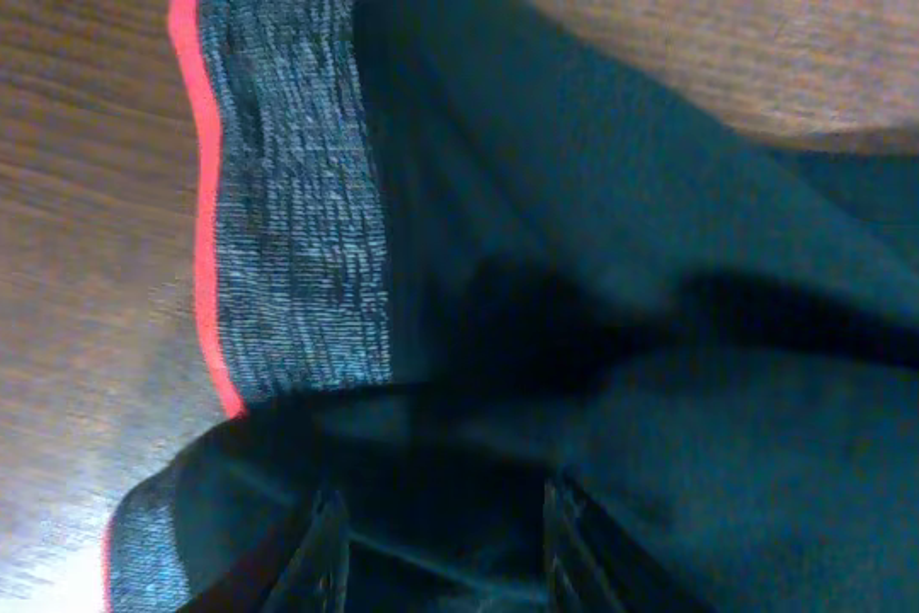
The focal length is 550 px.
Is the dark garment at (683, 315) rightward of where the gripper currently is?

Yes.

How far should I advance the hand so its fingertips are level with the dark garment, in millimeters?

39 millimeters.

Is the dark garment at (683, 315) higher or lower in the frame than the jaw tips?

Higher.

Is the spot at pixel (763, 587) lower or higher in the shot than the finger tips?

Lower.

